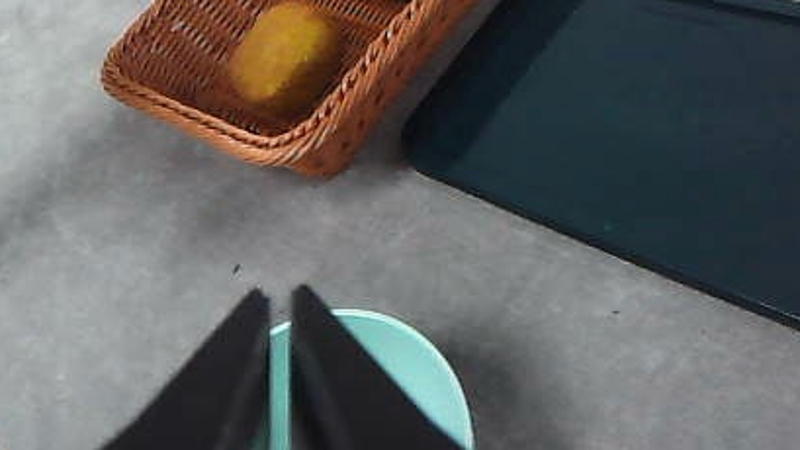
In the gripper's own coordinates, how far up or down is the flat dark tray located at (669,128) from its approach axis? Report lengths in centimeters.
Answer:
down 9.2 centimetres
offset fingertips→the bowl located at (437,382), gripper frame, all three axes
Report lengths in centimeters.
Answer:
right 6.2 centimetres / down 15.1 centimetres / forward 17.5 centimetres
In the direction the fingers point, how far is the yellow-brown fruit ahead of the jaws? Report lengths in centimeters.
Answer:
approx. 36.9 centimetres
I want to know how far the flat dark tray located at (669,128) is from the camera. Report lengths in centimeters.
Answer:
approx. 42.4 centimetres
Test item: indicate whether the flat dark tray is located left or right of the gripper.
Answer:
right
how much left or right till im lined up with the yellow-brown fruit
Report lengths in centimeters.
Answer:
right 0.7 centimetres
